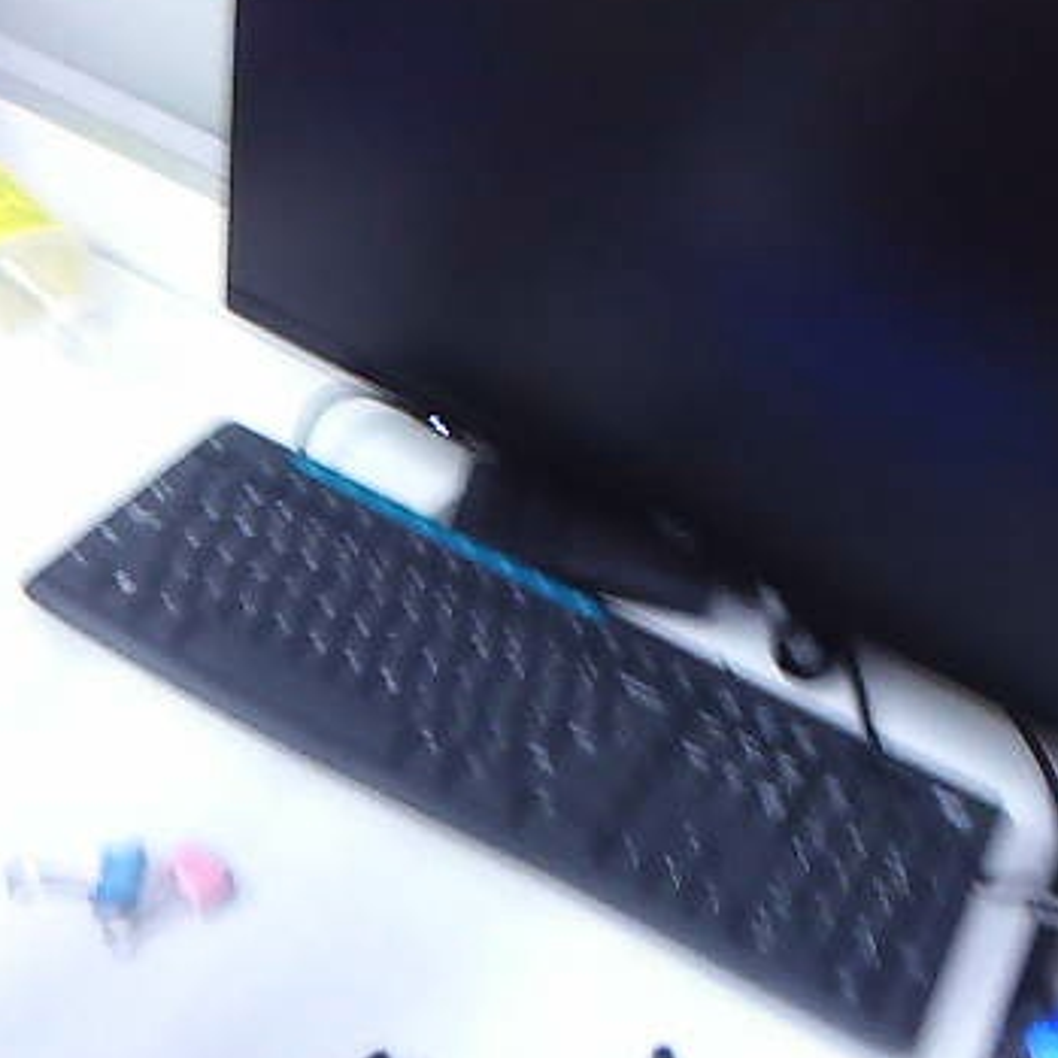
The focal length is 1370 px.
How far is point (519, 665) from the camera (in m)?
0.64
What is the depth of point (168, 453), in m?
0.74
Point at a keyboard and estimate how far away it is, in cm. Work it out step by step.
Location: (365, 635)
Edges: (118, 507), (953, 933)
Apparent size = sqrt((953 - 118)^2 + (933 - 507)^2) = 937 px
Actual size: about 43.0 cm
Depth = focal length * actual size / apparent size = 1370 * 43.0 / 937 = 62.9 cm
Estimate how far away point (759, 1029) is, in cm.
55.1
